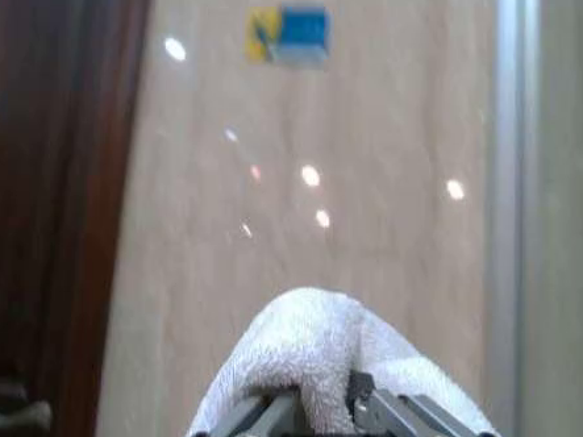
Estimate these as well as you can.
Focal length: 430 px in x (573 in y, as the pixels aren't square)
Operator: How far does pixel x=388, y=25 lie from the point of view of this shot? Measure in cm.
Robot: 63.3 centimeters
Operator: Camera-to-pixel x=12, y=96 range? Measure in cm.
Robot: 85.6 centimeters
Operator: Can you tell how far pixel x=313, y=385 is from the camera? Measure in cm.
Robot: 16.7 centimeters
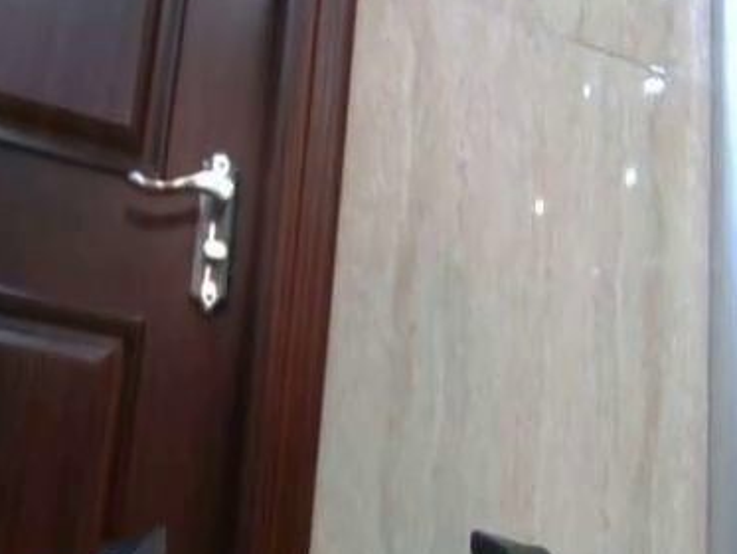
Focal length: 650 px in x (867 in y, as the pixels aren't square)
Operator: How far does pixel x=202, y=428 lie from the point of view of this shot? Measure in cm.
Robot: 72.4 centimeters
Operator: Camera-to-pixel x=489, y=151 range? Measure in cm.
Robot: 80.3 centimeters
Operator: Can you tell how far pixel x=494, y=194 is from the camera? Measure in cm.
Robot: 79.6 centimeters
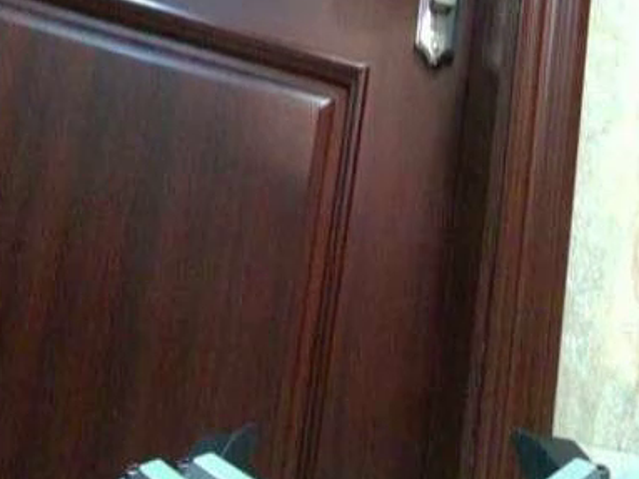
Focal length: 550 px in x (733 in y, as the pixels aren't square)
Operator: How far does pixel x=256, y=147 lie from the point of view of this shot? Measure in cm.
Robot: 58.8 centimeters
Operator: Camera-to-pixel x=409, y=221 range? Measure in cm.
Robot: 59.2 centimeters
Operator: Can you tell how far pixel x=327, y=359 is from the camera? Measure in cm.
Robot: 57.2 centimeters
